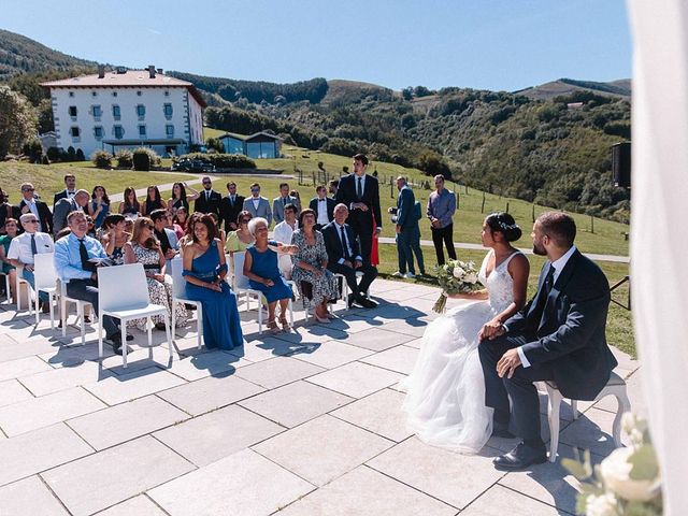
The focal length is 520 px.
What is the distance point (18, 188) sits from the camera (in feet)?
84.1

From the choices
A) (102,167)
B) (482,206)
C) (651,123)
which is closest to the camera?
(651,123)

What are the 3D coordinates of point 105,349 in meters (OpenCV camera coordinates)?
(-2.72, 1.05, 5.88)

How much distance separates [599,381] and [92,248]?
5820mm

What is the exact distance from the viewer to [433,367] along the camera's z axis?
402 centimetres

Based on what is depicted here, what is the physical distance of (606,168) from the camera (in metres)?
69.3

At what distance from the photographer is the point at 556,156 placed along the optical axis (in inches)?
3063

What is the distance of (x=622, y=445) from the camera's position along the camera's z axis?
3.54 meters

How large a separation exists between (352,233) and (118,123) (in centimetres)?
6717

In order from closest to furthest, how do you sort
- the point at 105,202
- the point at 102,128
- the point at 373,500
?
the point at 373,500 → the point at 105,202 → the point at 102,128

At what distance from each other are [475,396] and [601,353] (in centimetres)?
89

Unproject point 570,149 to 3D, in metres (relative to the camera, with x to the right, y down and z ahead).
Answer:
(34.40, -16.42, 78.38)

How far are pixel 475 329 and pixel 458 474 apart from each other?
118 cm

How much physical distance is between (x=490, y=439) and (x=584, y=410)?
98cm

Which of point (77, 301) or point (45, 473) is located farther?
point (77, 301)

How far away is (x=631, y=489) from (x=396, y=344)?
4954mm

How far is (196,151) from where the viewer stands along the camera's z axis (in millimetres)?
63406

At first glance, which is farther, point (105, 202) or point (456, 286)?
point (105, 202)

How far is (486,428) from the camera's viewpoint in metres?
3.60

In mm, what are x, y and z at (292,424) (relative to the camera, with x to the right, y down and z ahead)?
(-393, 1278, 3969)

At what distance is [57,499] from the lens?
3031 millimetres

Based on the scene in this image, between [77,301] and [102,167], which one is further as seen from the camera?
[102,167]

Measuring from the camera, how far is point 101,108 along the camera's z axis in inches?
2579
